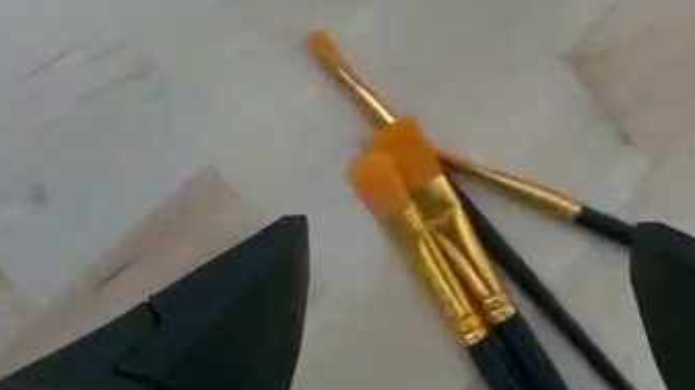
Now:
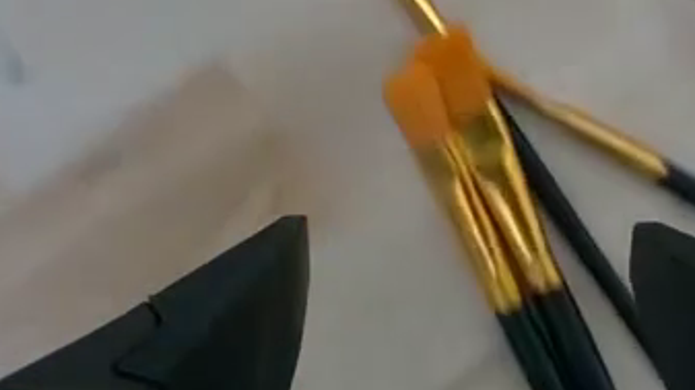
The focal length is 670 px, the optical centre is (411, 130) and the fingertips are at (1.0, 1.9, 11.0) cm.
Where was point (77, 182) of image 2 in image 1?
[94, 287]
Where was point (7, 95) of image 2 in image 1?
[30, 218]
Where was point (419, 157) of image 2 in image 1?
[385, 227]
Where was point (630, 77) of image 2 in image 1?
[540, 142]
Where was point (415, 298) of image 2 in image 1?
[397, 346]
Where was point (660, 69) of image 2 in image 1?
[562, 133]
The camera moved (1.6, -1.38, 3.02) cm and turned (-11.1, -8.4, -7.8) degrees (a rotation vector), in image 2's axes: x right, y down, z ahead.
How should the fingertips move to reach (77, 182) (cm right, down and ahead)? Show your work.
In image 1: (94, 287)
Lens distortion: small
Without the rotation = (94, 287) rotated by (11.1, 8.4, 7.8) degrees = (204, 115)
Shift in x = 204 - 77 = 127 px
Pixels from centre = 204 - 411 = -207 px
Depth = (focal length * move right - pixels from centre * move ahead) / shift = (670 * 1.6 - (-207) * 3.02) / 127 = (1072 - (-625.14)) / 127 = 1697.14 / 127 = 13.4 cm
Right of the camera = (x - centre x) * depth / focal length = (77 - 411) * 13.4 / 670 = -6.7 cm
Down from the camera = (y - centre y) * depth / focal length = (182 - 130) * 13.4 / 670 = 1.0 cm
Offset = (right, down, depth) - fingertips = (-6.7, 1.0, 13.4) - (1.0, 1.9, 11.0) = (-7.7, -0.9, 2.4) cm
If I closed now, would that point be between the fingertips? no
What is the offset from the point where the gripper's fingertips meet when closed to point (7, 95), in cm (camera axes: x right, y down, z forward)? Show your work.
In image 1: (30, 218)
Lens distortion: small
Without the rotation = (30, 218) rotated by (11.1, 8.4, 7.8) degrees = (151, 44)
Shift in x = 151 - 7 = 144 px
Pixels from centre = 151 - 411 = -260 px
Depth = (focal length * move right - pixels from centre * move ahead) / shift = (670 * 1.6 - (-260) * 3.02) / 144 = (1072 - (-785.2)) / 144 = 1857.2 / 144 = 12.9 cm
Right of the camera = (x - centre x) * depth / focal length = (7 - 411) * 12.9 / 670 = -7.8 cm
Down from the camera = (y - centre y) * depth / focal length = (95 - 130) * 12.9 / 670 = -0.7 cm
Offset = (right, down, depth) - fingertips = (-7.8, -0.7, 12.9) - (1.0, 1.9, 11.0) = (-8.8, -2.6, 1.9) cm
If I closed now, would that point be between the fingertips? no
